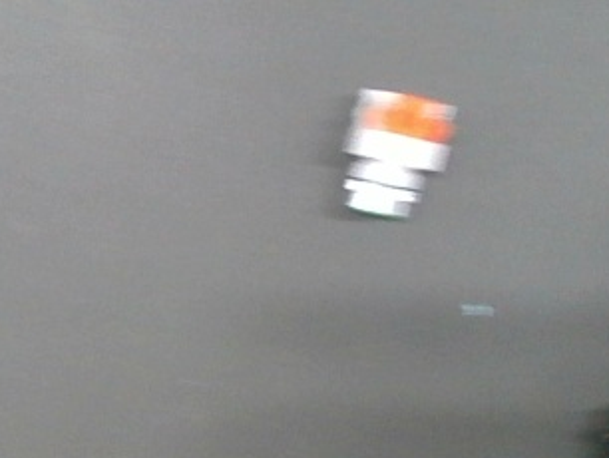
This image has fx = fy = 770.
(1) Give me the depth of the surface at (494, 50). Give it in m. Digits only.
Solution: 0.439
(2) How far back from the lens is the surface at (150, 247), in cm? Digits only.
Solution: 43.4
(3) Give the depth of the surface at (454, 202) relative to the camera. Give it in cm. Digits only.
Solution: 44.9
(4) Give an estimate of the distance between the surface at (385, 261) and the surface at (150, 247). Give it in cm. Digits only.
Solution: 13.4
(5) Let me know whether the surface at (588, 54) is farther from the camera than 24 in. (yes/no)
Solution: no
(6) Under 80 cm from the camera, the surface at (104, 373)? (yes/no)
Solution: yes
